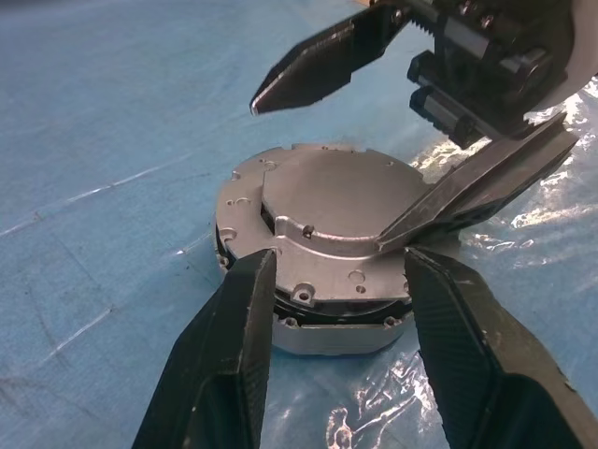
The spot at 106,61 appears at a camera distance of 28.3 centimetres.
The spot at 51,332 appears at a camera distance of 14.2 centimetres.
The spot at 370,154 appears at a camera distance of 16.4 centimetres.
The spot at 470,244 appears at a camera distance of 18.9 centimetres.
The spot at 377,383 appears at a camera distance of 14.0 centimetres.
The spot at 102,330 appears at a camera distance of 14.4 centimetres.
